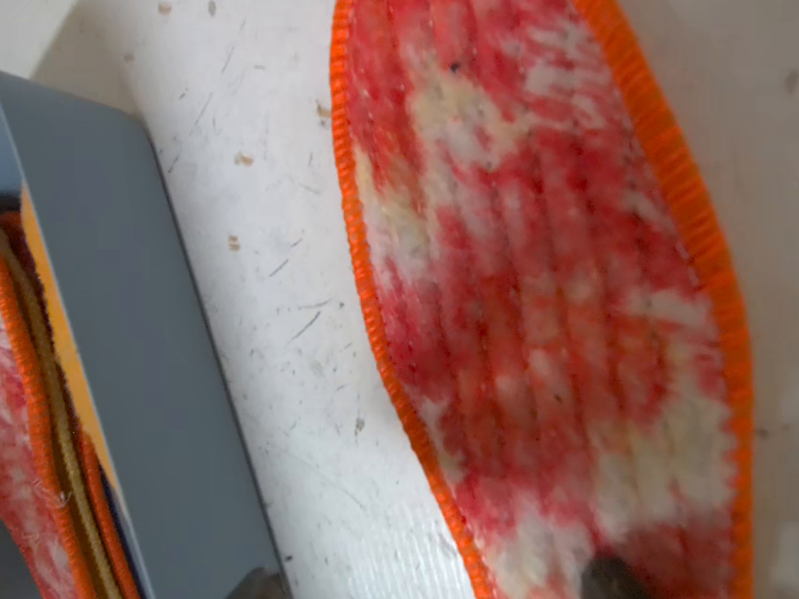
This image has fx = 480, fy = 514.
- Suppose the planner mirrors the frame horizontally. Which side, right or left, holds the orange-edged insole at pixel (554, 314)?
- left
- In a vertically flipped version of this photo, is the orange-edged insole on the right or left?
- right
